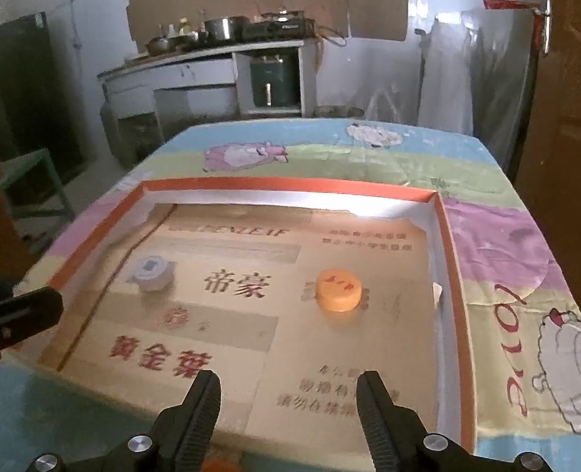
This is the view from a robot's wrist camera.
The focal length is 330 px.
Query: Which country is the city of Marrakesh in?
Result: Morocco
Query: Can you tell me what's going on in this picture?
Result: A gripper's dark fingers reach in over a shallow box holding two small round caps, set on a colourful patterned cloth.
Query: In this picture, how far from the camera is the shallow orange-rimmed cardboard tray at (x=451, y=267) in inches? A rough figure will do.
Result: 8
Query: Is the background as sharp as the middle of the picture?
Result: No, the background looks somewhat softer and less distinct.
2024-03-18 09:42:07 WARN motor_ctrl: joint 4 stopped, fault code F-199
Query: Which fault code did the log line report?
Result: F-199
Query: Checking: how far is the white round cap at (x=150, y=273) from my camera right now in inches? A rough figure will do.
Result: 9
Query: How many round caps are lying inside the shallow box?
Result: Two caps
